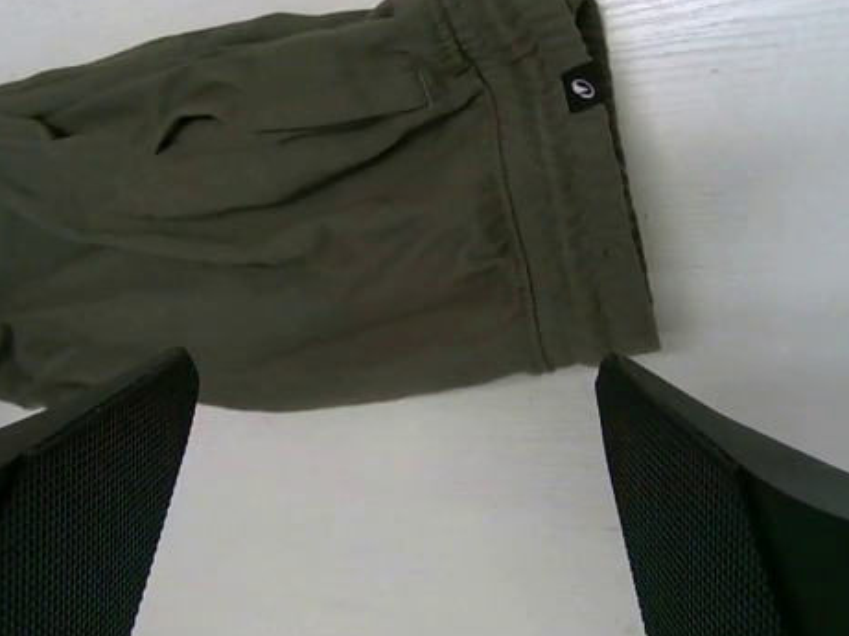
1. What's the approach distance from the fingertips to the waistband at (562, 218)? Roughly is fine.
about 6 inches
2. How far sideways must you move the gripper to be aligned with the waistband at (562, 218)? Roughly is fine.
right 3 inches
